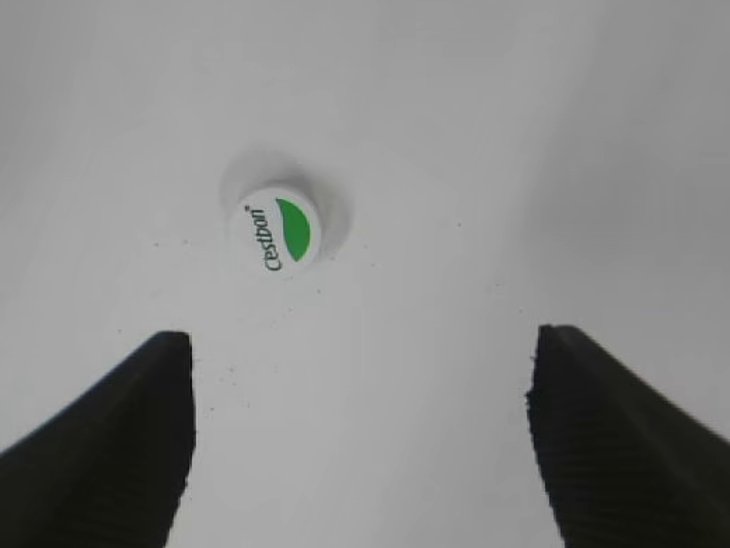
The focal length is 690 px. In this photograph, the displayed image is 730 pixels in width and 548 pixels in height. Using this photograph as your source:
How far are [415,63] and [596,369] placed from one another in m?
0.14

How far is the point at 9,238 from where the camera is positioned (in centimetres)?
22.1

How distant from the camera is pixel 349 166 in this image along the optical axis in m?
0.22

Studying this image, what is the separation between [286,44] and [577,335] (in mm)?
138

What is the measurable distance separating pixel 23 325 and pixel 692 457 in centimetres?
21.0

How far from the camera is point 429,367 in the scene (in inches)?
9.26

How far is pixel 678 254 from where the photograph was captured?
0.23m

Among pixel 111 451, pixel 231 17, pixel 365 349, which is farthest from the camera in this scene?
pixel 365 349

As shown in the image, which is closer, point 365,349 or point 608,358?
point 608,358

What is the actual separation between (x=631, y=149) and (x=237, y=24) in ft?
0.43

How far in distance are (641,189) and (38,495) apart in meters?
0.20

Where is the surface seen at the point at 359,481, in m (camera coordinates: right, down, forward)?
(-0.002, 0.072, 0.244)

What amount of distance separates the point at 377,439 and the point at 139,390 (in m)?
0.15

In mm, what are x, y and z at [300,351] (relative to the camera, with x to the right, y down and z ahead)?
(-22, 26, 232)

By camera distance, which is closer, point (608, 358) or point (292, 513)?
point (608, 358)

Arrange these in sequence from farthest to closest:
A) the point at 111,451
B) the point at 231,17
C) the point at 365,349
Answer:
the point at 365,349, the point at 231,17, the point at 111,451

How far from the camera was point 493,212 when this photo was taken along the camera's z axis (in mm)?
223

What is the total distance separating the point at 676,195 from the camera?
0.733 feet

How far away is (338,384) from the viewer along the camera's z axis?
236 mm

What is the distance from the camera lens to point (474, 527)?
9.82 inches

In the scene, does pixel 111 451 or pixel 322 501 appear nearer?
pixel 111 451

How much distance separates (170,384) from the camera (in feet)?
0.35

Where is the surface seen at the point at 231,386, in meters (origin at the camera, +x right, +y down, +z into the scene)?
(-0.045, 0.037, 0.234)
